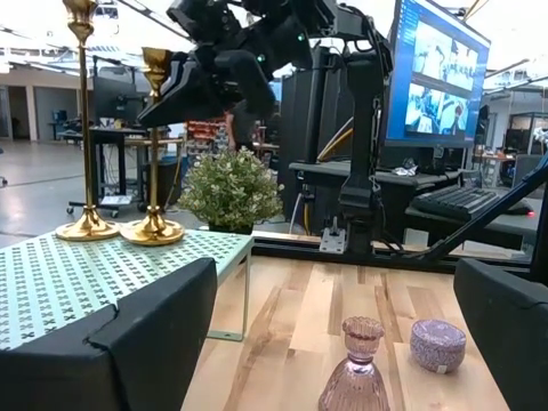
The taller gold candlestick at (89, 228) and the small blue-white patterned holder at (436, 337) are 14.8in apart.
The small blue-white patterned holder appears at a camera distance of 16.3in.
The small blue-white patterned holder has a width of 2.4in.
